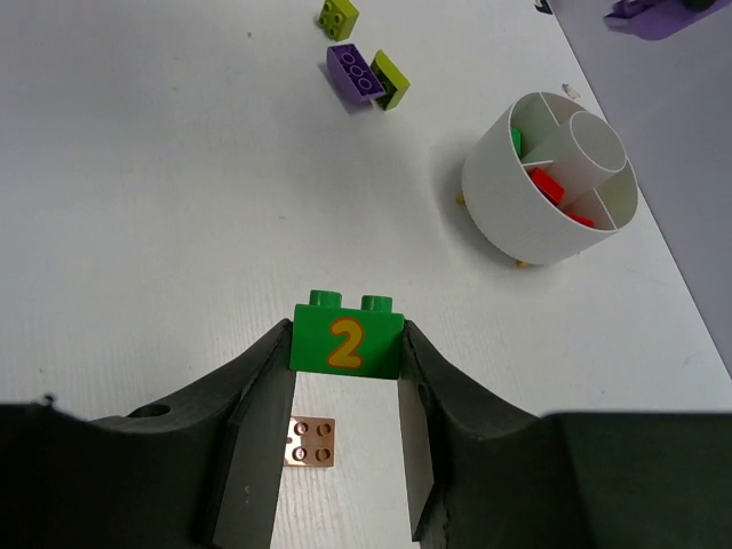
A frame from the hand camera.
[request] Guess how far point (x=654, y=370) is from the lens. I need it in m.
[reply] Roughly 0.473m from the viewpoint.
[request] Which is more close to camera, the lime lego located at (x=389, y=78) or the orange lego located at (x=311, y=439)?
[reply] I'd say the orange lego.
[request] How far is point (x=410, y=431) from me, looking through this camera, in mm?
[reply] That's 109mm.
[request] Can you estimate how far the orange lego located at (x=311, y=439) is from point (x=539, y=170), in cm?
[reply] About 27.8cm, straight-line.
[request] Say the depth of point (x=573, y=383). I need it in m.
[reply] 0.422m or so.
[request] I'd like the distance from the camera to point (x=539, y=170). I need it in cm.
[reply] Roughly 37.2cm.
